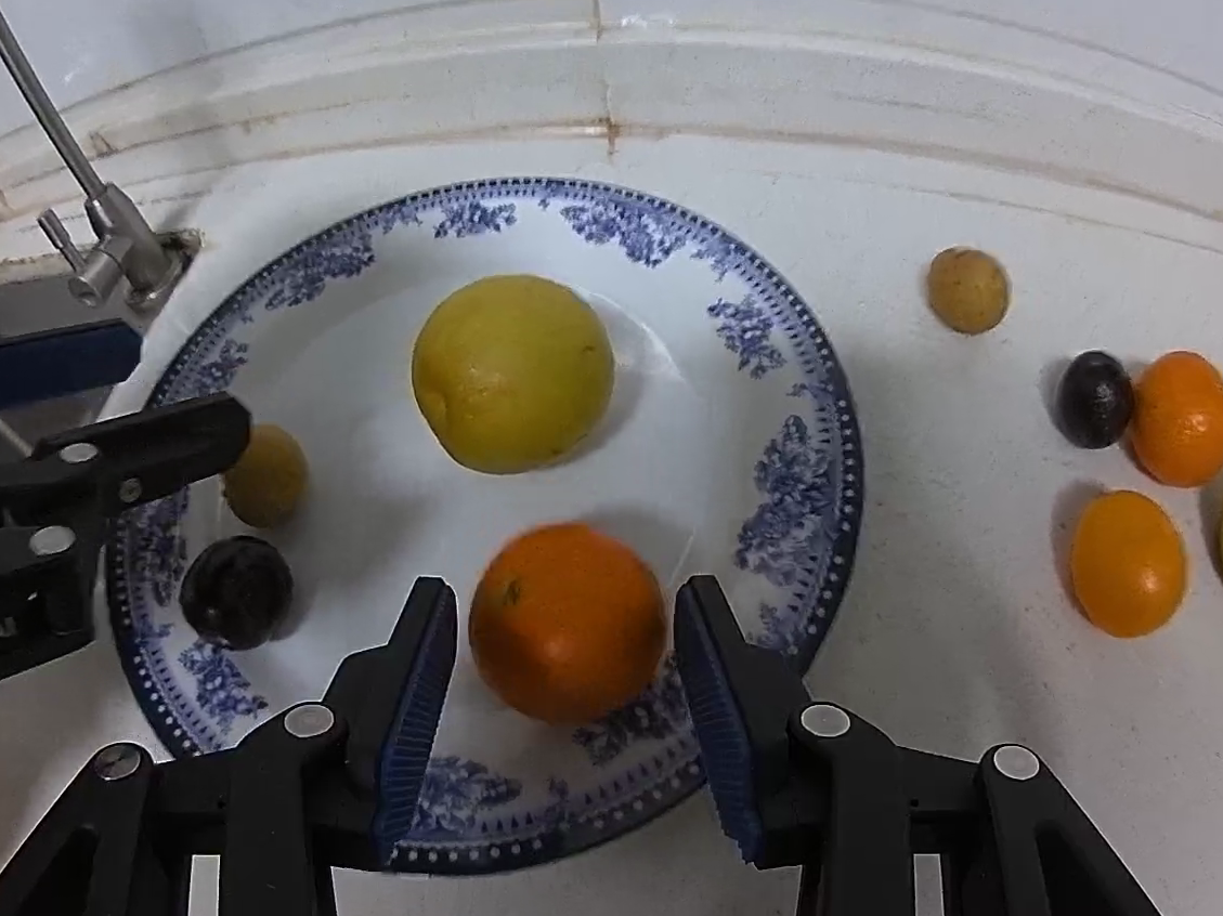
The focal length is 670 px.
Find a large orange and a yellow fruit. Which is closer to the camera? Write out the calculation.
Large orange: pixel (569, 629), depth ≈ 10.4 cm
Yellow fruit: pixel (509, 361), depth ≈ 14.6 cm
Comparison: 10.4 < 14.6
Closer: large orange
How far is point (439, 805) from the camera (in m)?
0.121
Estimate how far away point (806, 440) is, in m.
0.159
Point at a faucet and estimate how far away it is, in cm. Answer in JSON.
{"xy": [130, 253], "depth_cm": 26.1}
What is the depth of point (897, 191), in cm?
22.7
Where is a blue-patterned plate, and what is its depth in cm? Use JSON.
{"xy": [726, 448], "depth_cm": 16.6}
